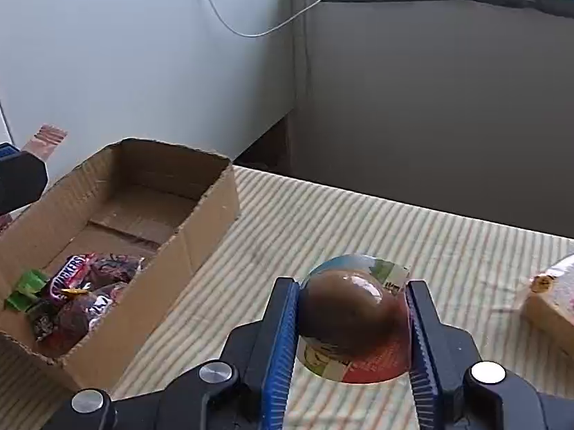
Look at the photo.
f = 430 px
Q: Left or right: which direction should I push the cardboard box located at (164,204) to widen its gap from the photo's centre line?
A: left
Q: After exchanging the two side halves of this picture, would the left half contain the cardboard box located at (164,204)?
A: no
